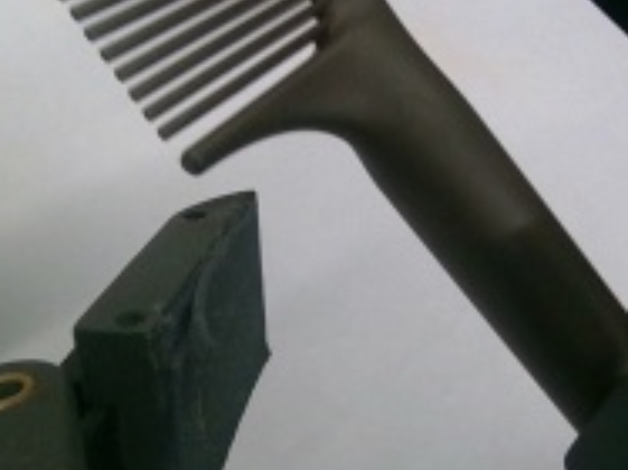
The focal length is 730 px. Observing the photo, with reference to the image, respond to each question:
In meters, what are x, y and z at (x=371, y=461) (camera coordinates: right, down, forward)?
(0.018, 0.068, 0.220)

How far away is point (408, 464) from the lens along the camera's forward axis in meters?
0.22

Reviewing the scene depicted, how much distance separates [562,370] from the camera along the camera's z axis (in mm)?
109

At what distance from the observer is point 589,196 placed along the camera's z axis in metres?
0.31

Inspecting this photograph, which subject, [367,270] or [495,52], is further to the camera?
[495,52]

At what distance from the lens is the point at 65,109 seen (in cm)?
25.1

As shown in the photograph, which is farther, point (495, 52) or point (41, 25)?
point (495, 52)

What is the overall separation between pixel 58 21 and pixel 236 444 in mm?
161

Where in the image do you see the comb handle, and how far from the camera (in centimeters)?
[461,213], 10.2 centimeters

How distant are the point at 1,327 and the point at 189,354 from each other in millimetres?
150

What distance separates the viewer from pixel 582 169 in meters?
0.31

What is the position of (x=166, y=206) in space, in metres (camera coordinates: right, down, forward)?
(-0.046, -0.009, 0.243)

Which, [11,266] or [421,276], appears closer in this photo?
[11,266]

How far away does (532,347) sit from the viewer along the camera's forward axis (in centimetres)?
10.9

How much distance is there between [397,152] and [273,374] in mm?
136

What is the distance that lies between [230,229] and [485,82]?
25.7 centimetres

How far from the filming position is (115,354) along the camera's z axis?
0.07 m

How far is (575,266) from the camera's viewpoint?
0.10 metres
